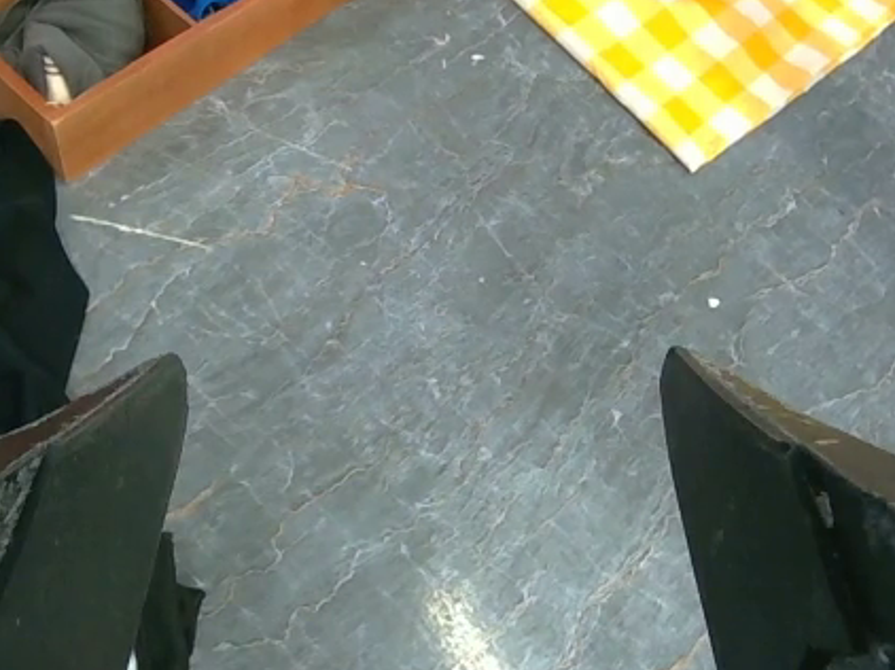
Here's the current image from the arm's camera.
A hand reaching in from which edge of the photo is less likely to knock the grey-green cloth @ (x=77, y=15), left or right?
right
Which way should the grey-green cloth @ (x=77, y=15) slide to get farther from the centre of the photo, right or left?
left
